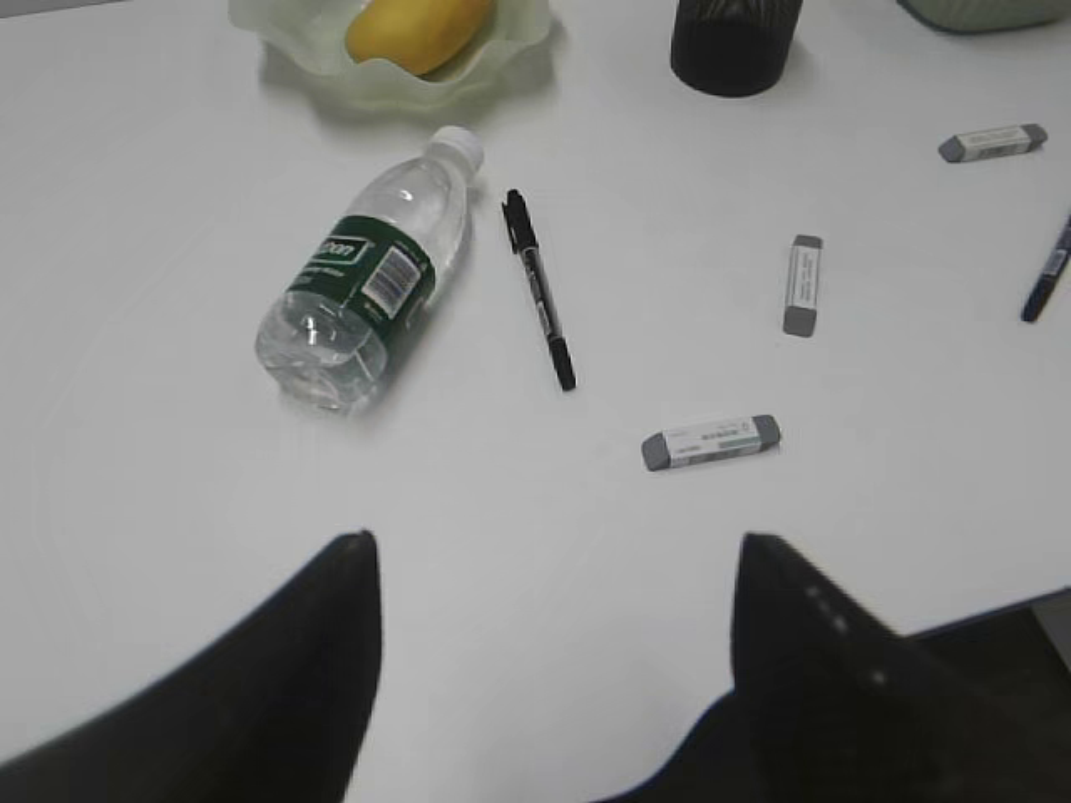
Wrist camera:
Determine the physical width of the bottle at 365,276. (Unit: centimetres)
Approximately 6.3 cm.
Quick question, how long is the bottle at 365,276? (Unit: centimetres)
Approximately 17.6 cm.
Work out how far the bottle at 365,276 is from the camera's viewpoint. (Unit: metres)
Approximately 0.380 m.
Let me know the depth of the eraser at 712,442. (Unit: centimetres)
Approximately 38.6 cm.
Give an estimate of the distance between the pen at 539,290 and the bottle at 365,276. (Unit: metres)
Approximately 0.100 m.
